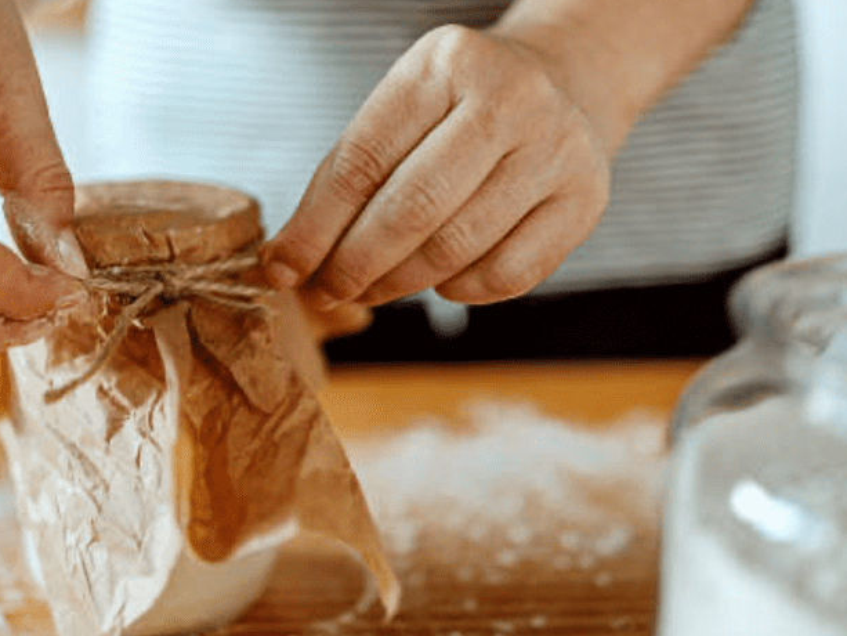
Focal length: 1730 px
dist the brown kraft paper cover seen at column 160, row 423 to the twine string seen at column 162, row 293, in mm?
approx. 37 mm
